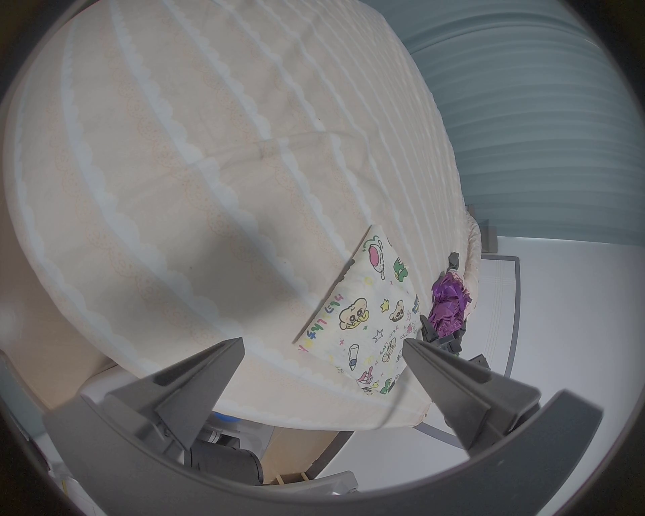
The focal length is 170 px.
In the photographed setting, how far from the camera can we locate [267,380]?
6.19 inches

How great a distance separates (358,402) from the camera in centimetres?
27.2

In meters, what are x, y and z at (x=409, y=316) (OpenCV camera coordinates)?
(0.168, 0.111, 0.302)

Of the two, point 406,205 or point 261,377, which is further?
point 406,205

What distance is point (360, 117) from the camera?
240mm

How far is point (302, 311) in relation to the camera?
18.4 cm

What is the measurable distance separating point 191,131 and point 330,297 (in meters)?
0.21

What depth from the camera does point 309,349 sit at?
0.17 metres

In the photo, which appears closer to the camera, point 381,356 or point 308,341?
point 308,341

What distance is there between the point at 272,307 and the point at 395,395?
0.49 m

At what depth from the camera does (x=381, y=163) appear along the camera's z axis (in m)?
0.28

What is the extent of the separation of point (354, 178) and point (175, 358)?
28.7 cm

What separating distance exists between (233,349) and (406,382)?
57.5 cm

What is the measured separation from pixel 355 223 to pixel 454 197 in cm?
84.7

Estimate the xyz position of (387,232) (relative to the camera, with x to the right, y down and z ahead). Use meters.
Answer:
(0.116, -0.045, 0.292)

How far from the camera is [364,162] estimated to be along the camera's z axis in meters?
0.25

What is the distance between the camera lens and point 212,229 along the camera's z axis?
124mm

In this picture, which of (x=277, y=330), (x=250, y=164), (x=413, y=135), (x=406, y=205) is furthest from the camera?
(x=413, y=135)

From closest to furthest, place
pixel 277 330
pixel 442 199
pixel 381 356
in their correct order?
1. pixel 277 330
2. pixel 381 356
3. pixel 442 199

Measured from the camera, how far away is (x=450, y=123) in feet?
2.85

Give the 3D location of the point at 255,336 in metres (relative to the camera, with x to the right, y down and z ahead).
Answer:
(-0.062, 0.074, 0.150)

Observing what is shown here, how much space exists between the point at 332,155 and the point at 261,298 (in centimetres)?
19.0
